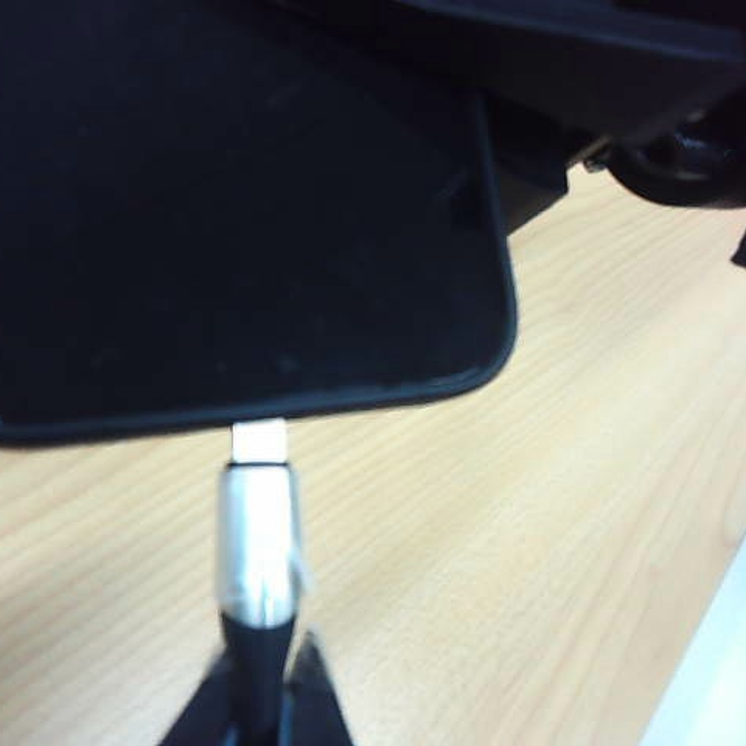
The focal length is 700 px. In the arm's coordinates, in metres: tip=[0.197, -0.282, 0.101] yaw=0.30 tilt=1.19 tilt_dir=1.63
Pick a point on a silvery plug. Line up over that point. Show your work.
Silvery plug: at (261, 536)
Going straight down, the gripper lands at: (102, 730)
Offset right in the image: about -0.010 m (measured in the arm's xy plane; from this camera angle, the point appears right of the landing spot)
Offset up in the image: about 0.009 m
Image right, in the arm's axes = (cos(yaw), sin(yaw)) = (cos(0.30), sin(0.30)) = (0.955, 0.296)
Image up, in the arm's axes = (-sin(yaw), cos(yaw)) = (-0.296, 0.955)
Move = offset right * image right + offset up * image up = -0.010 * (0.955, 0.296) + 0.009 * (-0.296, 0.955) = (-0.012, 0.006) m
New position = tip + move = (0.197, -0.282) + (-0.012, 0.006) = (0.185, -0.276) m
Length of the move = sqrt((-0.012)^2 + 0.006^2) = 0.013 m
Lined up to begin with (within 0.02 m)? 0.013 < 0.02, so yes
